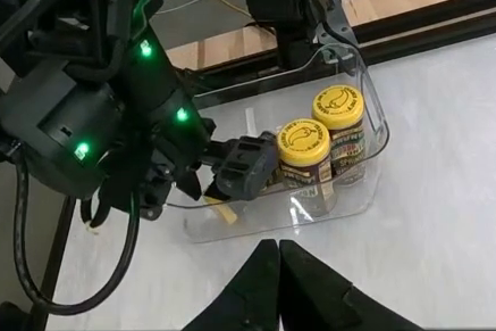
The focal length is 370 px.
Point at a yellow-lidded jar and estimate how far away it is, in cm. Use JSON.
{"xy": [303, 138], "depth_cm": 34.6}
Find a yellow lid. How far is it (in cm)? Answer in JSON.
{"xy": [338, 100], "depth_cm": 36.0}
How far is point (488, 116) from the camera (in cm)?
42.4
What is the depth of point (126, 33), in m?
0.215
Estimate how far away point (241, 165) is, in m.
0.291
